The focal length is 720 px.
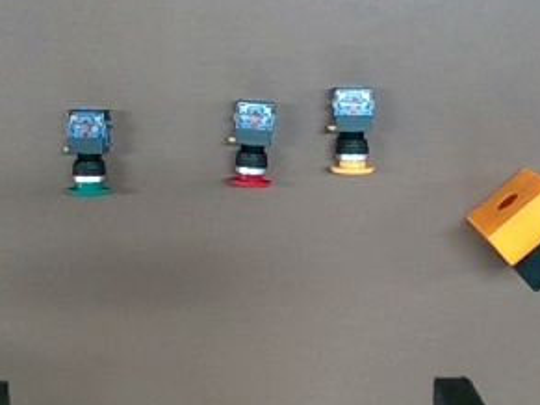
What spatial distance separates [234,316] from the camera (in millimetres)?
704

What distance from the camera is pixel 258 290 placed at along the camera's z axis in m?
0.698

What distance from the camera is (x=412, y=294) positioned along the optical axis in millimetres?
695

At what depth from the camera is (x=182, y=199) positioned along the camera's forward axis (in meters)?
0.679

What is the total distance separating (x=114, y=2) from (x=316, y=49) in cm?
18.9

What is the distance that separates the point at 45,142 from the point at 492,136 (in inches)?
16.37

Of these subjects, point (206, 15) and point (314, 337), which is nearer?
point (206, 15)

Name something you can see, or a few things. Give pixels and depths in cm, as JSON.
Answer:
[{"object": "yellow button", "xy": [353, 134], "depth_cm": 64.4}]

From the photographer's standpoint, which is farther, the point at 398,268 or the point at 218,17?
the point at 398,268

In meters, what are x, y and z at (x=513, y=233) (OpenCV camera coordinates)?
(0.203, 0.025, 0.603)

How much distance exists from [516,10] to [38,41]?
0.438 m

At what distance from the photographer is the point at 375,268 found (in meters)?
0.690

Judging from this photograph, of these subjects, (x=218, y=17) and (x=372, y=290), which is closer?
(x=218, y=17)

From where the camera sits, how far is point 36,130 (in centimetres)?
66.7

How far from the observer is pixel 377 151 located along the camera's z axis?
665 millimetres

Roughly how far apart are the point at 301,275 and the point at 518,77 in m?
0.273

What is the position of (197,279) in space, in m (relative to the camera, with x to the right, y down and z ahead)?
(-0.069, 0.072, 0.696)

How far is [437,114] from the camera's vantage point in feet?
2.154
